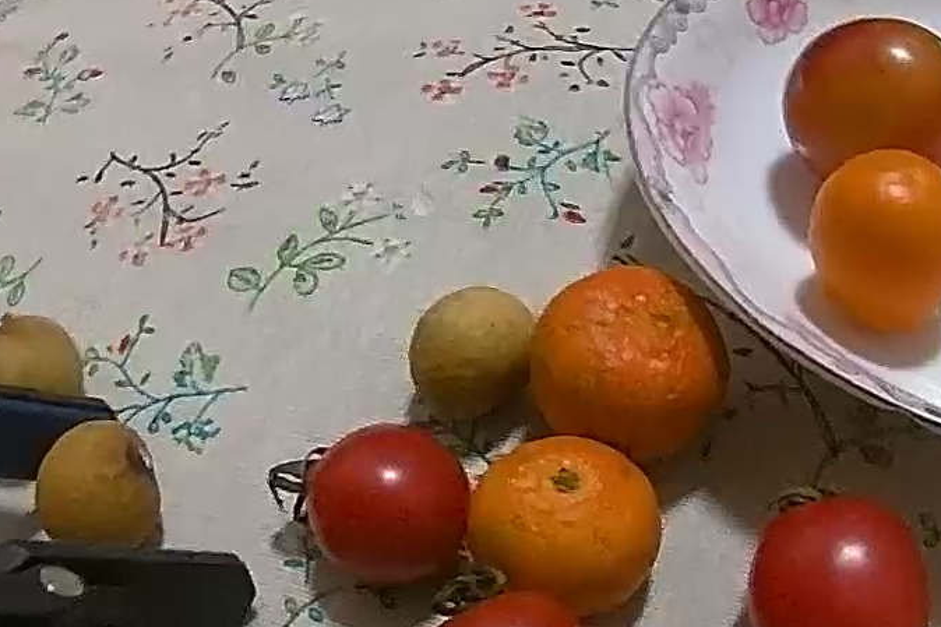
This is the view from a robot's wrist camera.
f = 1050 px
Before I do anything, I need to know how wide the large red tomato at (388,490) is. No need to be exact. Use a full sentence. The span of the large red tomato at (388,490) from edge to edge is 28 mm.
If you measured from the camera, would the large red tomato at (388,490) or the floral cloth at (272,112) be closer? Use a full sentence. Weighing the large red tomato at (388,490) against the floral cloth at (272,112) for camera distance, the nearer is the large red tomato.
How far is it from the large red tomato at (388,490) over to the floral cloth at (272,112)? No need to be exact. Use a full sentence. The large red tomato at (388,490) and the floral cloth at (272,112) sit about 152 mm from each other.
